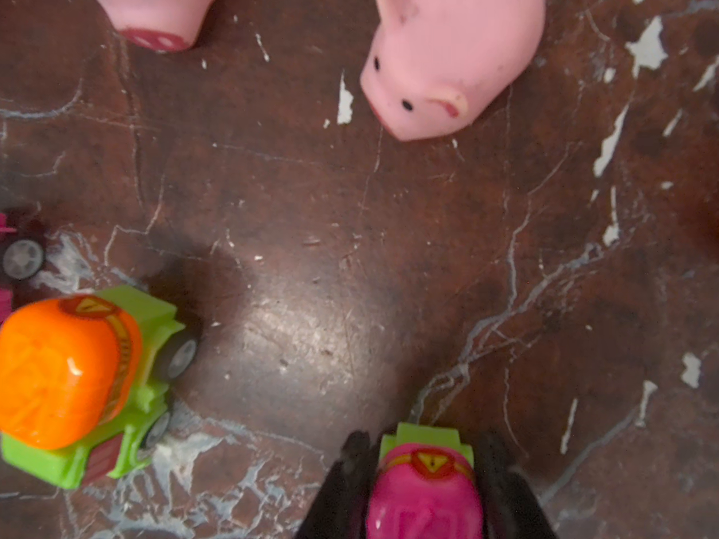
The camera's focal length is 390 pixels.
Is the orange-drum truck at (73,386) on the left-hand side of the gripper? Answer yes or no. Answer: Yes.
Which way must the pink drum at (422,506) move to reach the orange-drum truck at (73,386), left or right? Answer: left
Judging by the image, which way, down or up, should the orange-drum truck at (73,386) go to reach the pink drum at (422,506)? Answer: down
